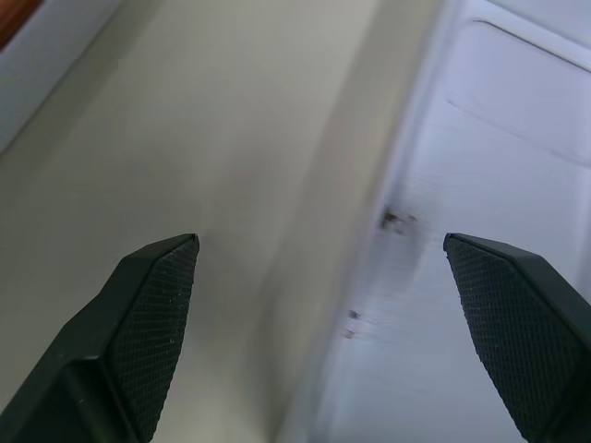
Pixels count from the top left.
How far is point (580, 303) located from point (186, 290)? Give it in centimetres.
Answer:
8
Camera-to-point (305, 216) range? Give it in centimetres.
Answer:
11
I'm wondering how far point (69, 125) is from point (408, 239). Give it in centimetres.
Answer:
11
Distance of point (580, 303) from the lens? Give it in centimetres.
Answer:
6
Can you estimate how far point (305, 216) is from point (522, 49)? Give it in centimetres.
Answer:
11
